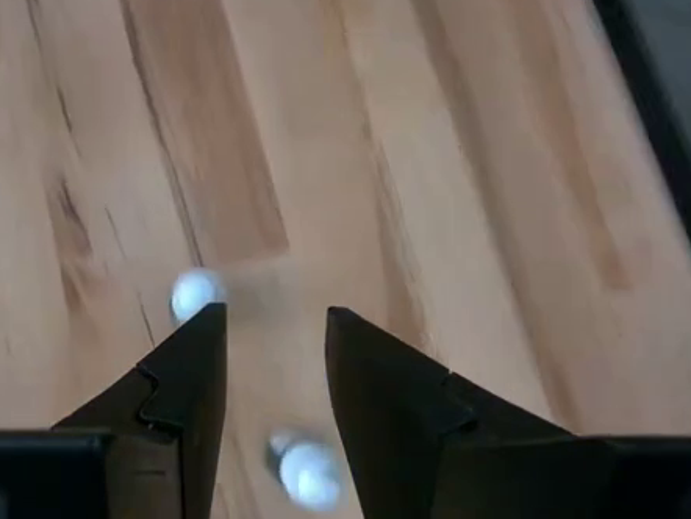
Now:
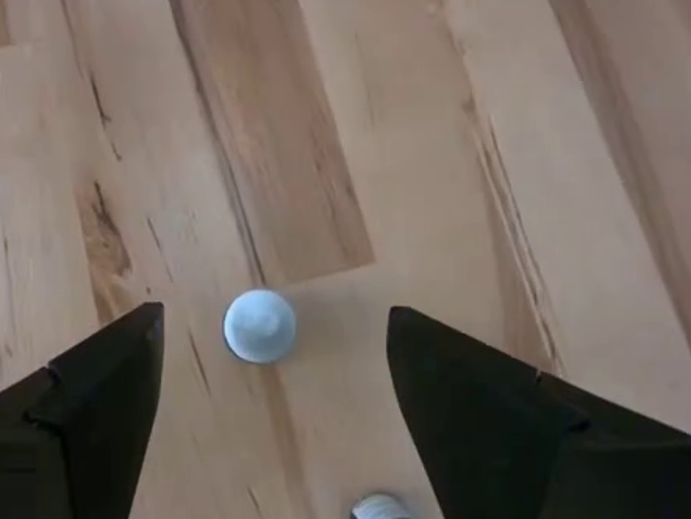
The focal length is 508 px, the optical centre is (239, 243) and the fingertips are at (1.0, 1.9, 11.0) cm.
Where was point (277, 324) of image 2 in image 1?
[212, 289]
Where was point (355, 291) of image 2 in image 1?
[274, 270]
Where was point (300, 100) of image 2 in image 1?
[232, 118]
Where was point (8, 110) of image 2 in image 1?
out of view
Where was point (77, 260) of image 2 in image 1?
[46, 246]
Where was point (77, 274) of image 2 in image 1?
[47, 258]
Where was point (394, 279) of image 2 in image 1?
[305, 261]
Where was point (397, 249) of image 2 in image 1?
[308, 239]
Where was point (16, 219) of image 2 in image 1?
out of view
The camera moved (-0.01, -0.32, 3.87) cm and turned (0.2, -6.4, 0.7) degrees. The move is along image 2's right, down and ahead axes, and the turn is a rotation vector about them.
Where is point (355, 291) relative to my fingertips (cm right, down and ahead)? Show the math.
In image 1: (274, 270)
Lens distortion: small
Without the rotation = (274, 270) rotated by (-0.2, 6.4, -0.7) degrees = (332, 271)
Disparity in x = 332 - 355 = -23 px
Pixels from centre = 332 - 239 = 93 px
Depth = (focal length * move right - pixels from centre * move ahead) / disparity = (508 * (-0.01) - 93 * 3.87) / (-23) = (-5.08 - 359.91) / (-23) = -364.99 / (-23) = 15.9 cm
Right of the camera = (x - centre x) * depth / focal length = (355 - 239) * 15.9 / 508 = 3.6 cm
Down from the camera = (y - centre y) * depth / focal length = (291 - 243) * 15.9 / 508 = 1.5 cm
Offset = (right, down, depth) - fingertips = (3.6, 1.5, 15.9) - (1.0, 1.9, 11.0) = (2.6, -0.4, 4.9) cm
Between the fingers? no
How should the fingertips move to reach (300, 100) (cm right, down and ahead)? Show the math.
In image 1: (232, 118)
Lens distortion: small
Without the rotation = (232, 118) rotated by (-0.2, 6.4, -0.7) degrees = (287, 119)
Disparity in y = 119 - 100 = 19 px
Pixels from centre = 119 - 243 = -124 px
Depth = (focal length * move down - pixels from centre * move ahead) / disparity = (508 * (-0.32) - (-124) * 3.87) / 19 = (-162.56 - (-479.88)) / 19 = 317.32 / 19 = 16.7 cm
Right of the camera = (x - centre x) * depth / focal length = (300 - 239) * 16.7 / 508 = 2.0 cm
Down from the camera = (y - centre y) * depth / focal length = (100 - 243) * 16.7 / 508 = -4.7 cm
Offset = (right, down, depth) - fingertips = (2.0, -4.7, 16.7) - (1.0, 1.9, 11.0) = (1.0, -6.6, 5.7) cm
Between the fingers? no
